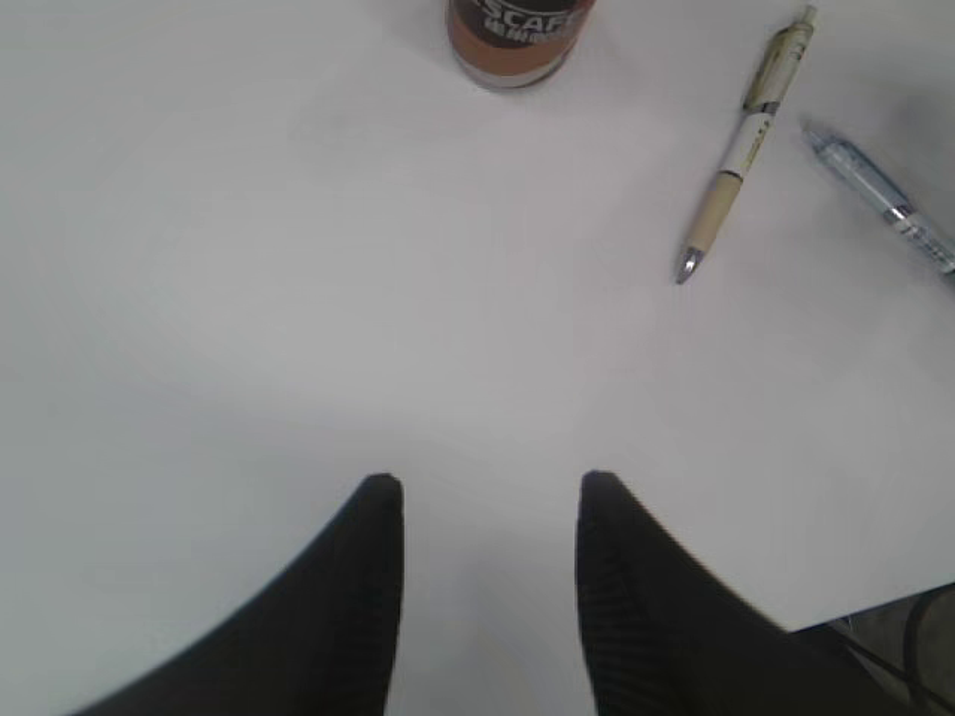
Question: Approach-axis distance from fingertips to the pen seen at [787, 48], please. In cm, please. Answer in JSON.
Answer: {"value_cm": 26.4}

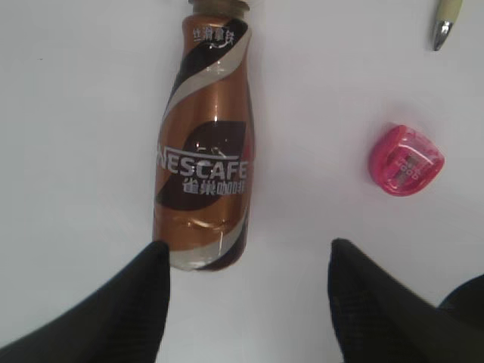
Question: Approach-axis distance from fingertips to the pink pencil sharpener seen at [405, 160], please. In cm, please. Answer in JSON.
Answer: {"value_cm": 11.4}

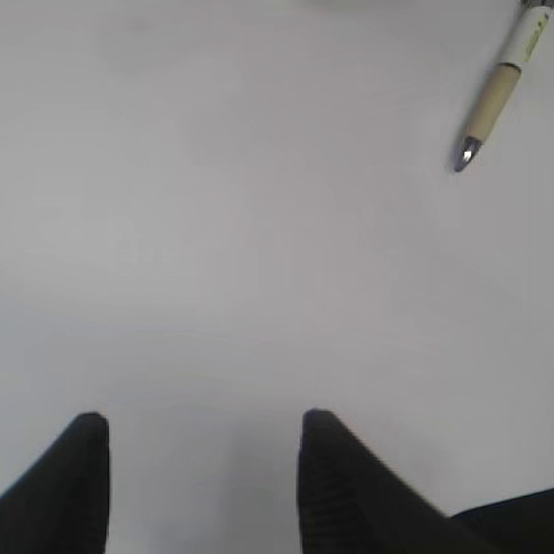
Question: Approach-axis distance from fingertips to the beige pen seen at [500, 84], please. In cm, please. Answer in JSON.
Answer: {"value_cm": 21.4}

